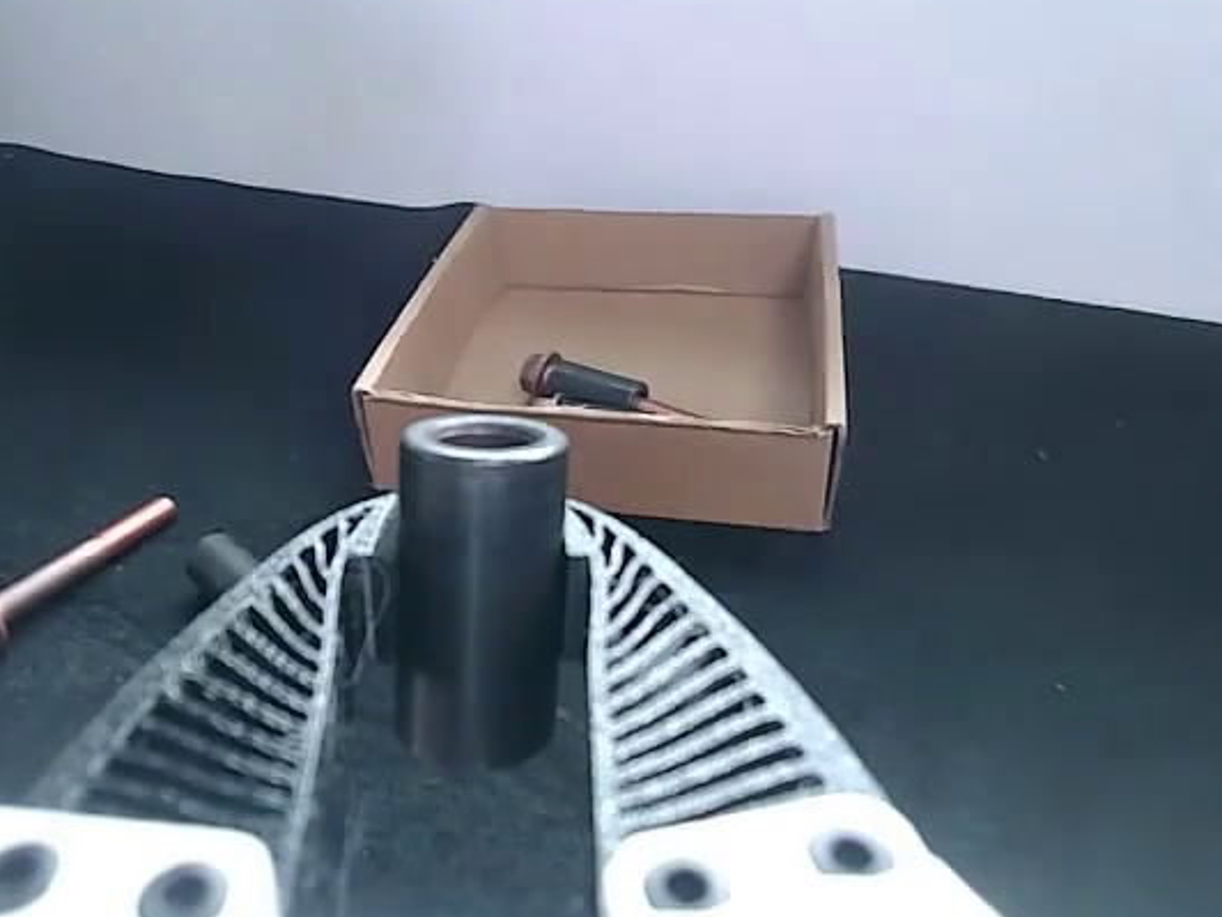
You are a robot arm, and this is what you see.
how long is the black sleeve actually, not in the image
1) 67 mm
2) 41 mm
3) 172 mm
4) 107 mm

2) 41 mm

Before the grasp: does the black sleeve fit within a 39 mm grip aperture?
1) Yes
2) No

1) Yes

Checking: how far is the black sleeve from my camera right now?
1) 60 mm
2) 119 mm

2) 119 mm

